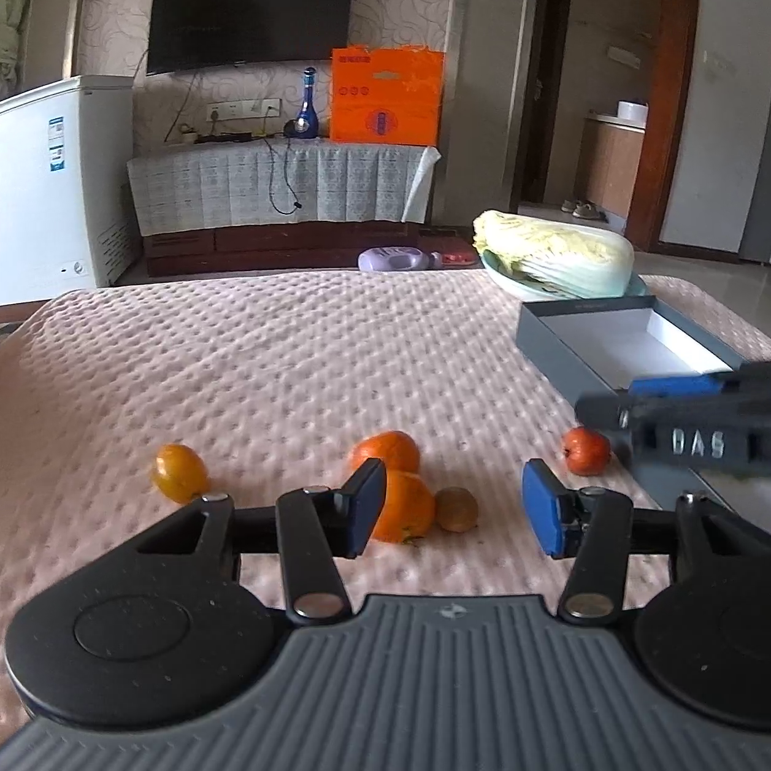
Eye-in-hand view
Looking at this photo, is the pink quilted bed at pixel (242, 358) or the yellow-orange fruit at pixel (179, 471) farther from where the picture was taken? The pink quilted bed.
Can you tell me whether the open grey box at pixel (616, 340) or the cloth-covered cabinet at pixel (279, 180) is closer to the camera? The open grey box.
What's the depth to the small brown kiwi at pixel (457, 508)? Around 23.2 centimetres.
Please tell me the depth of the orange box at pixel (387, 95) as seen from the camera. Around 145.8 centimetres.
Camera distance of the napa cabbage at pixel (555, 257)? Around 50.1 centimetres.
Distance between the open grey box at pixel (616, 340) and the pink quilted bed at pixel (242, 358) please Around 35.4 centimetres.
